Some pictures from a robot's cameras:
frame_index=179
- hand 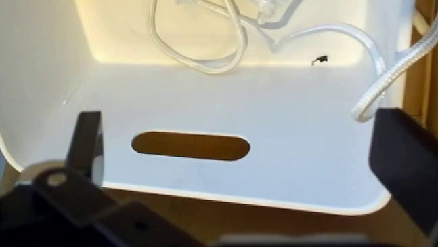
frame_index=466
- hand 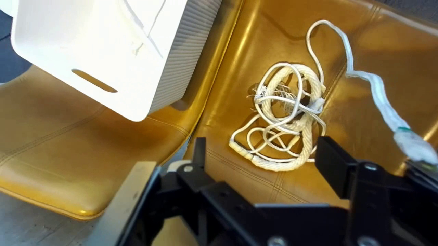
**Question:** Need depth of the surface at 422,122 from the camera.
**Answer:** 46.7 centimetres

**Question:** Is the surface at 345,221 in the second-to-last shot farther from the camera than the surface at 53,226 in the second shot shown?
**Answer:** no

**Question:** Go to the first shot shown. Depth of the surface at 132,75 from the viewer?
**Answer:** 47.4 centimetres

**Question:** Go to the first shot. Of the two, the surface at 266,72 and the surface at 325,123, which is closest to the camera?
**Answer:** the surface at 325,123

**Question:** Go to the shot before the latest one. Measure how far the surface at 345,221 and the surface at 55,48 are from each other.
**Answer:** 29.2 centimetres

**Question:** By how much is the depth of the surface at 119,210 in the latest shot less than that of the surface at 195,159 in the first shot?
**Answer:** 29.1 centimetres

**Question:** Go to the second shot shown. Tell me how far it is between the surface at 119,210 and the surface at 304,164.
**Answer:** 49.7 centimetres

